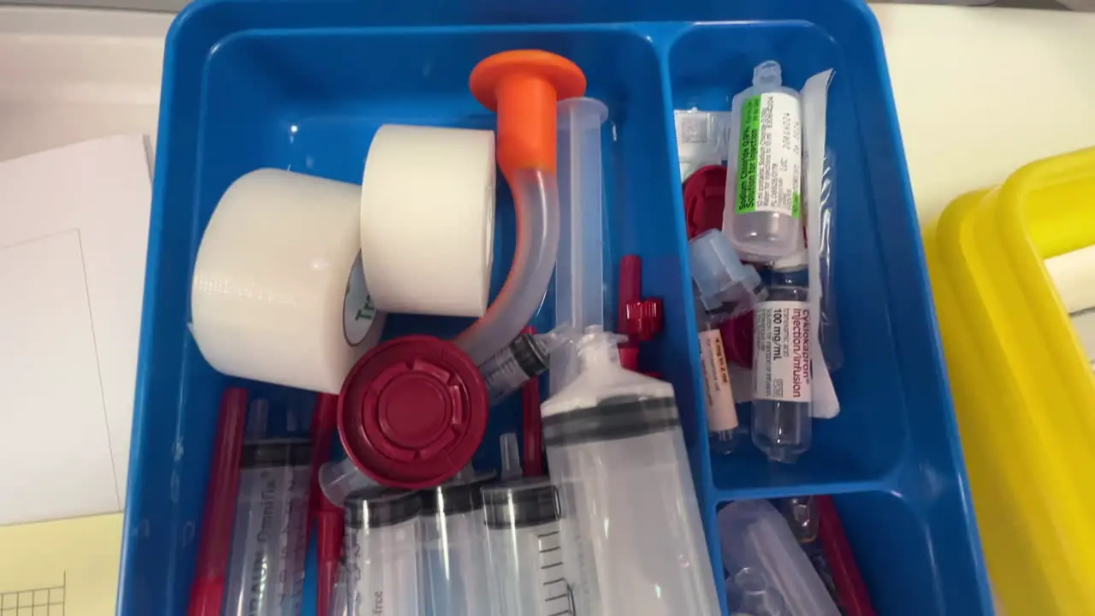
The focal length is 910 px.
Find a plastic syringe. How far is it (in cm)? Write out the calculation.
Location: (579, 229)
Opposite edges: (571, 381), (583, 97)
Span in the image = √((583 - 571)² + (381 - 97)²) = 284 px
Actual span ≈ 8.8 cm
Depth = focal length · actual span / span in the image = 910 · 8.8 / 284 = 28.2 cm
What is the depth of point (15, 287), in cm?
27.9
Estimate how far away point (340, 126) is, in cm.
29.8
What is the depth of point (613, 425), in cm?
22.9
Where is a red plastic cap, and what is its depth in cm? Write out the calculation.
Location: (413, 412)
Opposite edges: (371, 476), (454, 346)
Span in the image = √((454 - 371)² + (476 - 346)²) = 154 px
Actual span ≈ 4.0 cm
Depth = focal length · actual span / span in the image = 910 · 4.0 / 154 = 23.6 cm
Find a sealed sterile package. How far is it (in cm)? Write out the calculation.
Location: (813, 230)
Opposite edges: (813, 76), (824, 417)
Span in the image = √((824 - 813)² + (417 - 76)²) = 341 px
Actual span ≈ 10.4 cm
Depth = focal length · actual span / span in the image = 910 · 10.4 / 341 = 27.8 cm
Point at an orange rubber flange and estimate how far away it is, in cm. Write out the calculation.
Location: (526, 103)
Opposite edges: (523, 168), (527, 50)
Span in the image = √((527 - 523)² + (168 - 50)²) = 118 px
Actual span ≈ 3.5 cm
Depth = focal length · actual span / span in the image = 910 · 3.5 / 118 = 27.0 cm
